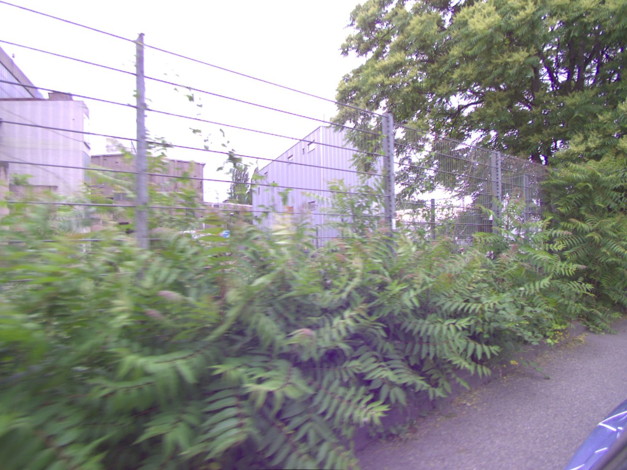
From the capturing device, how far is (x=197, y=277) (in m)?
10.8

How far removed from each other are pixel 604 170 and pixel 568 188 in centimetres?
56

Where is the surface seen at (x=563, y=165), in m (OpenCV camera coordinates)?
(4.42, -1.19, 7.07)

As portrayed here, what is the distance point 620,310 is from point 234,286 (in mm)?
7044

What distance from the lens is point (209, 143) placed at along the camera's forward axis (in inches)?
107

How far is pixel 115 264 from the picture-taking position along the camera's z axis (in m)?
2.15

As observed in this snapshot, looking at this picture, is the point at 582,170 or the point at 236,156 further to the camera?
the point at 582,170

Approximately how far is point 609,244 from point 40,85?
7.30 meters

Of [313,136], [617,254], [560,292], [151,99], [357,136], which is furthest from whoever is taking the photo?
[617,254]

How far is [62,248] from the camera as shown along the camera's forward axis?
5.80 ft

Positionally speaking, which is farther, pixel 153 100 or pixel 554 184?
pixel 554 184

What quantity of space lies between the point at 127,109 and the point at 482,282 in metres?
4.42

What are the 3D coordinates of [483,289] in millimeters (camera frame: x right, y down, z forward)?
(2408, 744, 5640)

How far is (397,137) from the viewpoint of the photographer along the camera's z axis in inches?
160

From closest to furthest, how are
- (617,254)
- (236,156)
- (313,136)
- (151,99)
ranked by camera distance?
(151,99), (236,156), (313,136), (617,254)

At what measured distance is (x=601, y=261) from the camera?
21.0 feet

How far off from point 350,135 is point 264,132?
92 centimetres

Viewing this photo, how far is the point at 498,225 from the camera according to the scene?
5.11 metres

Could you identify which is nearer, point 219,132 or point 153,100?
point 153,100

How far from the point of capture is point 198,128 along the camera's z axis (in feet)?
8.76

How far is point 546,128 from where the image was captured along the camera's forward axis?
8479mm

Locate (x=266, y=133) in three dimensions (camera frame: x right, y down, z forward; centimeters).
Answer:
(-36, -75, 295)

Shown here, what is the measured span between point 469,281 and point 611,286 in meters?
3.77
